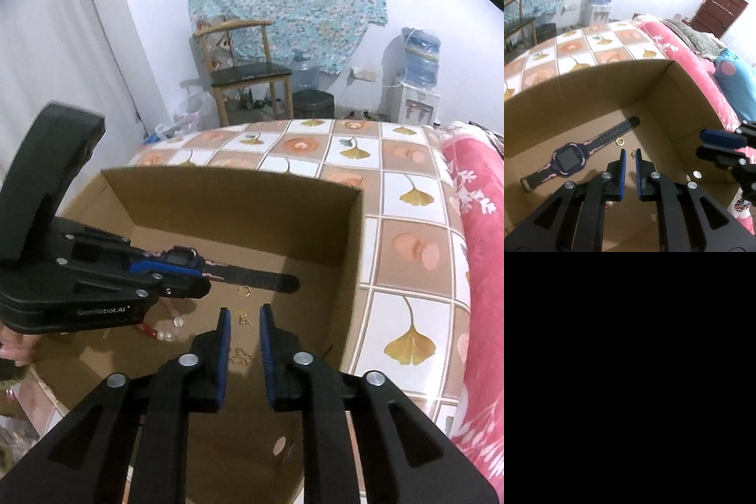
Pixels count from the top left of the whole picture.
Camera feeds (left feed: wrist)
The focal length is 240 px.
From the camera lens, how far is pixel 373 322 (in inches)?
7.82

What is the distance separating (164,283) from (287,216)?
120 millimetres

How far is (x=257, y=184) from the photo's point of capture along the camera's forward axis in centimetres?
19.1

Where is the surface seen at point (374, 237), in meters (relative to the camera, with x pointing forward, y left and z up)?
(0.251, -0.142, 0.017)

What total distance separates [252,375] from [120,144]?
1582 mm

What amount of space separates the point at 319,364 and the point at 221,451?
164mm

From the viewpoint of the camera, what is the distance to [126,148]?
131.5 centimetres

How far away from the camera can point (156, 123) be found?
1.40m

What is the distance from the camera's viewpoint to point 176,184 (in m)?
0.23

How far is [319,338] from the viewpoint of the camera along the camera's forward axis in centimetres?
20.5

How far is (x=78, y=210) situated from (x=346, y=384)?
0.990 ft

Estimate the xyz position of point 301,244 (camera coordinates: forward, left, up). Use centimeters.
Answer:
(23.3, -4.9, 0.8)

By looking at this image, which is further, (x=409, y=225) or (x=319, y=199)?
(x=409, y=225)

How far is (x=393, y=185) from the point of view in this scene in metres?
0.28

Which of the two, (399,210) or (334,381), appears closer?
(334,381)

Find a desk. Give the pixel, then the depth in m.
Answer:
(412, 186), 0.271 m

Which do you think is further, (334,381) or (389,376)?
(389,376)

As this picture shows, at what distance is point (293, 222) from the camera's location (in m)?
0.21
